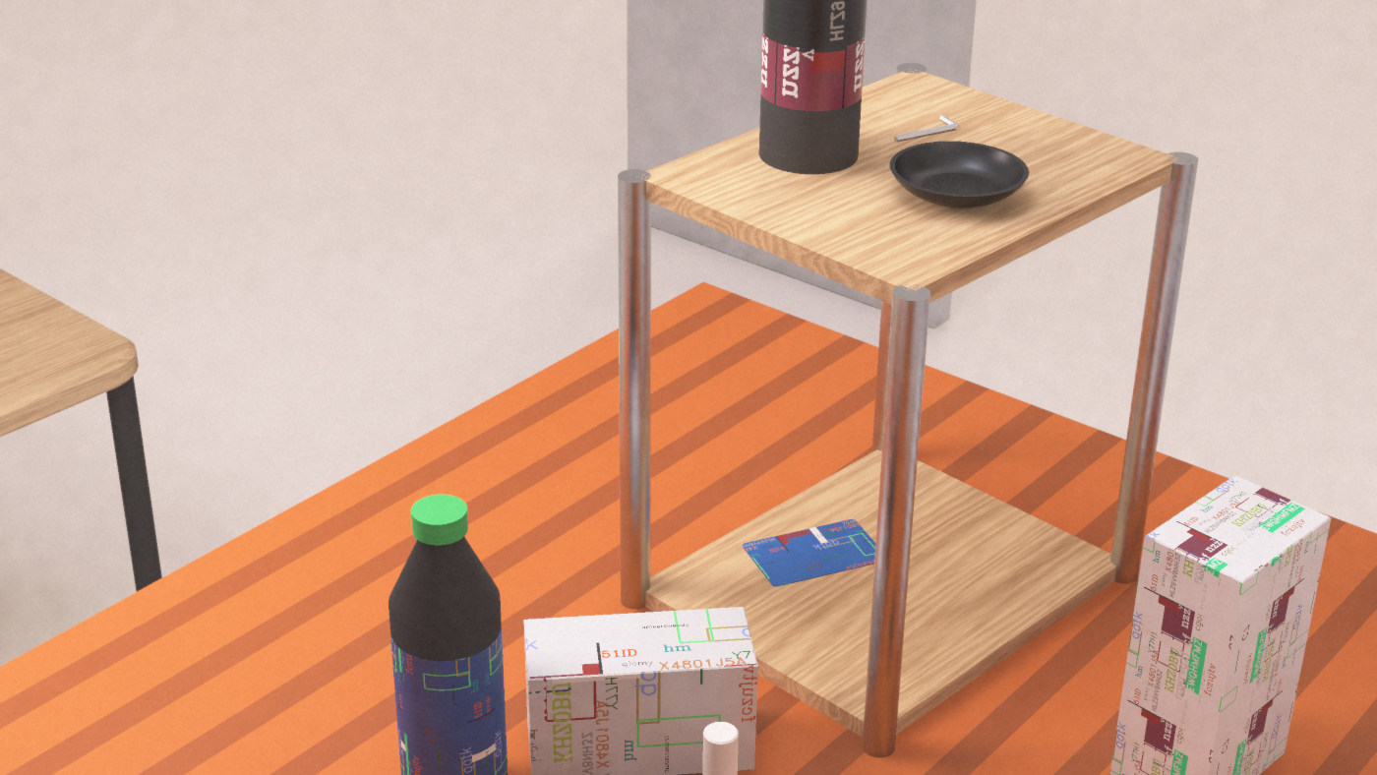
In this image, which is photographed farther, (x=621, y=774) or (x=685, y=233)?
(x=685, y=233)

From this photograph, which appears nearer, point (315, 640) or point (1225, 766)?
point (1225, 766)

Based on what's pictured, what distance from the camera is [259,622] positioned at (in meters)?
1.327

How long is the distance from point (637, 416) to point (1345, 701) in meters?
0.474

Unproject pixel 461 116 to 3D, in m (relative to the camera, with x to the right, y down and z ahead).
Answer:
(-0.417, -0.498, 3.749)

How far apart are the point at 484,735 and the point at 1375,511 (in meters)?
1.786

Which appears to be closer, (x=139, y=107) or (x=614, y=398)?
(x=614, y=398)

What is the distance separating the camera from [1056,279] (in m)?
3.192

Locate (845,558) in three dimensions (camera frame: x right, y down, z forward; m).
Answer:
(0.106, 0.115, 1.376)

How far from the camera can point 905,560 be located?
1149 millimetres

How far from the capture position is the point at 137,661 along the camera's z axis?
1.290 meters

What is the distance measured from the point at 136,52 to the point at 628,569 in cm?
298.9

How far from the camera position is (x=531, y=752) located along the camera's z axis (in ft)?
3.870

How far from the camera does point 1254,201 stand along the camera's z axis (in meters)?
3.460

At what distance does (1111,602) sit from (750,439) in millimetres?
312

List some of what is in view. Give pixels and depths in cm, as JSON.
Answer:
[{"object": "card", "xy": [812, 552], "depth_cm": 138.1}]

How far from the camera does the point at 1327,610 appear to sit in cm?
135.2

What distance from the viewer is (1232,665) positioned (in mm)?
1115
